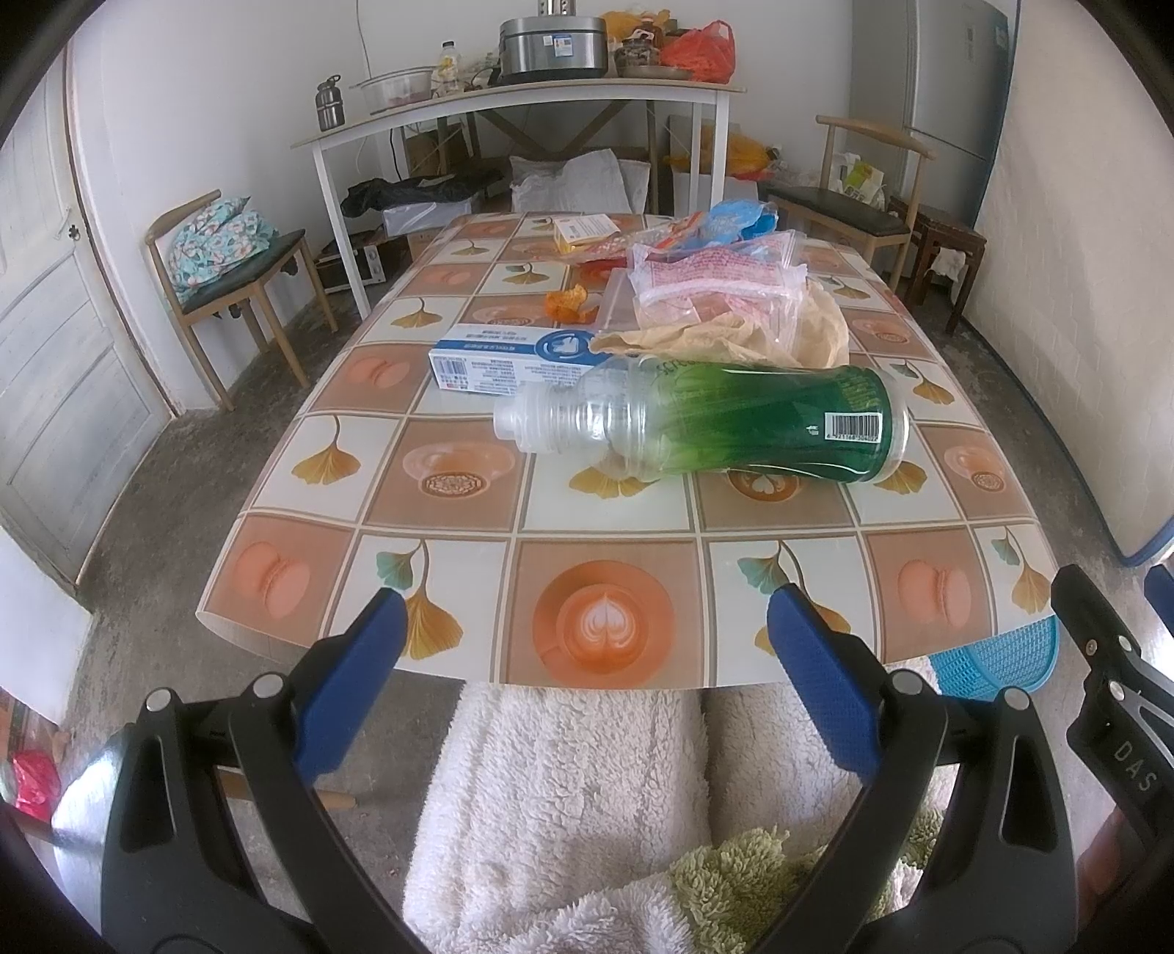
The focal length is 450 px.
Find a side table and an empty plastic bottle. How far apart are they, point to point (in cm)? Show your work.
Side table: at (513, 93), depth ≈ 80.0 cm
Empty plastic bottle: at (705, 423), depth ≈ 22.2 cm
Offset across the image ≈ 91.6 cm
Depth offset = 80.0 - 22.2 = 57.8 cm
Straight-line distance = √(offset across the image² + depth offset²) = √(91.6² + 57.8²) = 108.3 cm
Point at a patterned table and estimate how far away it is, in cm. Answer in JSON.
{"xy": [441, 558], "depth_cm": 23.4}
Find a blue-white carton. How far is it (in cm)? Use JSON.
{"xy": [507, 358], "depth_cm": 30.3}
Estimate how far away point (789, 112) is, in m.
1.608
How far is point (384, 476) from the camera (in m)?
0.274
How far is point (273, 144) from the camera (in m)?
1.102
